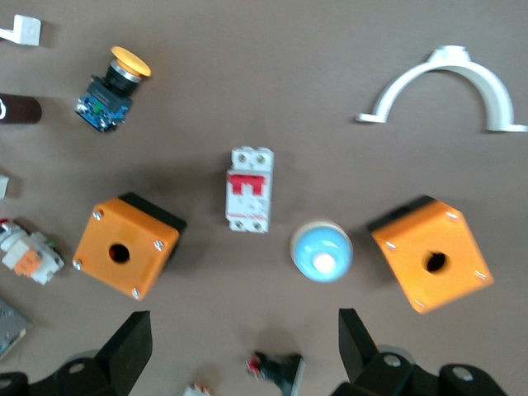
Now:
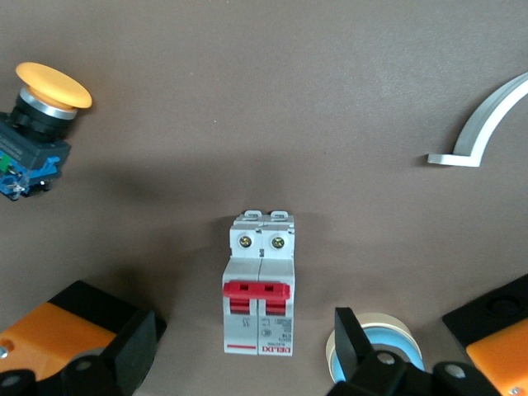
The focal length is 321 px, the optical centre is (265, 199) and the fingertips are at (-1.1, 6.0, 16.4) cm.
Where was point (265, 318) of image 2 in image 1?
[251, 198]
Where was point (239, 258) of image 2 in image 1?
[238, 168]
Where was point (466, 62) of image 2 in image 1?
[381, 59]
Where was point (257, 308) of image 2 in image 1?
[247, 191]
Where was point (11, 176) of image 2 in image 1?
[99, 116]
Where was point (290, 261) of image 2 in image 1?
[268, 171]
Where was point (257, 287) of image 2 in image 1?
[247, 177]
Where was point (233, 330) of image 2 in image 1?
[232, 205]
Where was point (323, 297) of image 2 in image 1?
[290, 208]
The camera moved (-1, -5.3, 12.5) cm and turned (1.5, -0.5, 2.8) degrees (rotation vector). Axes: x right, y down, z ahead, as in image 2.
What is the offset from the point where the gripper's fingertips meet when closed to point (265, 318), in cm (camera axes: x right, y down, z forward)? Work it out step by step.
Same point in image 1: (251, 198)
Lens distortion: small
Without the rotation = (251, 198) rotated by (-1.5, 0.5, -2.8) degrees = (254, 207)
Parallax in y = 207 - 318 = -111 px
Pixels from centre = 207 - 199 = 8 px
Depth = (focal length * move down - pixels from centre * move ahead) / parallax = (321 * (-5.3) - 8 * 12.5) / (-111) = (-1701.3 - 100) / (-111) = -1801.3 / (-111) = 16.2 cm
Right of the camera = (x - centre x) * depth / focal length = (265 - 265) * 16.2 / 321 = 0.0 cm
Down from the camera = (y - centre y) * depth / focal length = (318 - 199) * 16.2 / 321 = 6.0 cm
Offset = (right, down, depth) - fingertips = (0.0, 6.0, 16.2) - (-1.1, 6.0, 16.4) = (1.1, 0.0, -0.2) cm
Between the fingers? yes
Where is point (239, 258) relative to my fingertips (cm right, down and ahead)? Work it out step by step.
Same point in image 1: (238, 168)
Lens distortion: small
Without the rotation = (238, 168) rotated by (-1.5, 0.5, -2.8) degrees = (240, 178)
Parallax in y = 178 - 258 = -80 px
Pixels from centre = 178 - 199 = -21 px
Depth = (focal length * move down - pixels from centre * move ahead) / parallax = (321 * (-5.3) - (-21) * 12.5) / (-80) = (-1701.3 - (-262.5)) / (-80) = -1438.8 / (-80) = 18.0 cm
Right of the camera = (x - centre x) * depth / focal length = (239 - 265) * 18.0 / 321 = -1.5 cm
Down from the camera = (y - centre y) * depth / focal length = (258 - 199) * 18.0 / 321 = 3.3 cm
Offset = (right, down, depth) - fingertips = (-1.5, 3.3, 18.0) - (-1.1, 6.0, 16.4) = (-0.4, -2.7, 1.6) cm
Between the fingers? no
